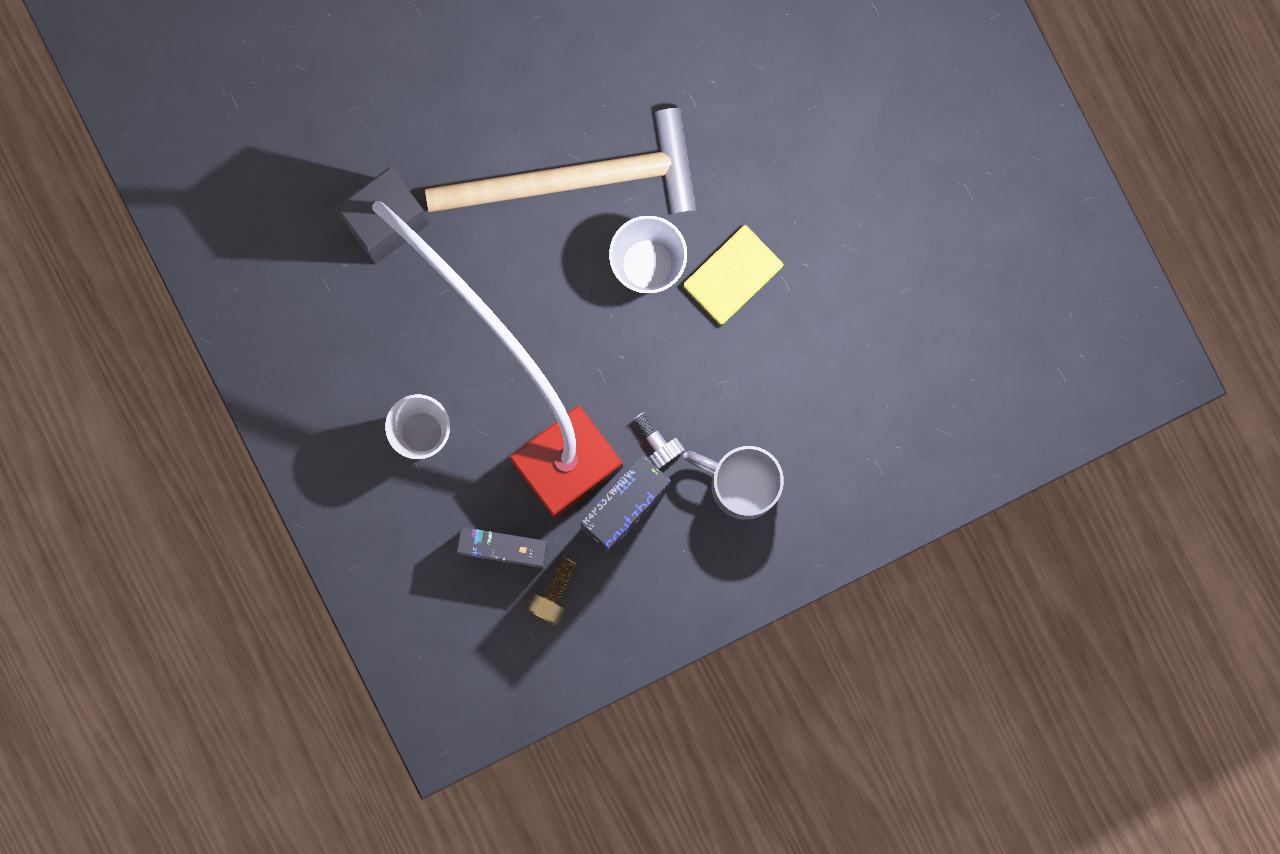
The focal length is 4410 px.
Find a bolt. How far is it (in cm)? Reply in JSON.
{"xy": [548, 601], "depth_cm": 461.4}
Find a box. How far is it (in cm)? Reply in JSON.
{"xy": [502, 547], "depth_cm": 458.5}
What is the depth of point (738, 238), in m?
4.645
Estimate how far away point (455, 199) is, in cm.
465.1
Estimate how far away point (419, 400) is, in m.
4.577
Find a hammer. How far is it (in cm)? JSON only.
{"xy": [587, 175], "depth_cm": 465.3}
